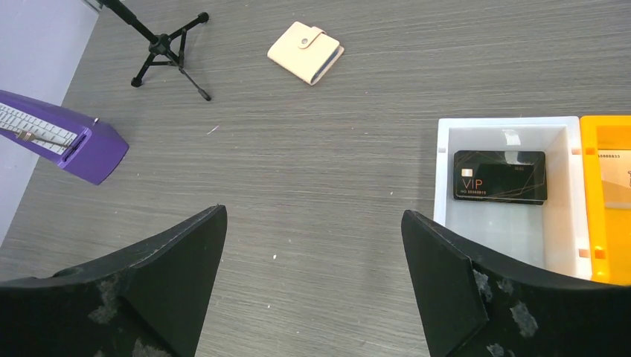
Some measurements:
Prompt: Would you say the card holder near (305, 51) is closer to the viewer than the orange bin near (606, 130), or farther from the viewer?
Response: farther

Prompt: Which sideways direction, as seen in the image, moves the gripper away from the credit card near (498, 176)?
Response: left

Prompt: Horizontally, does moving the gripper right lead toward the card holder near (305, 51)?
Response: no

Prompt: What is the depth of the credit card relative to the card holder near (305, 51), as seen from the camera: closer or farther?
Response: closer

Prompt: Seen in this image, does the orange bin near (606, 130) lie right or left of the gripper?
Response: right

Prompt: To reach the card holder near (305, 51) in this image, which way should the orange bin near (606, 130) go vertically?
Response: up

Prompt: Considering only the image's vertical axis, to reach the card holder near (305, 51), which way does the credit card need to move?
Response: up

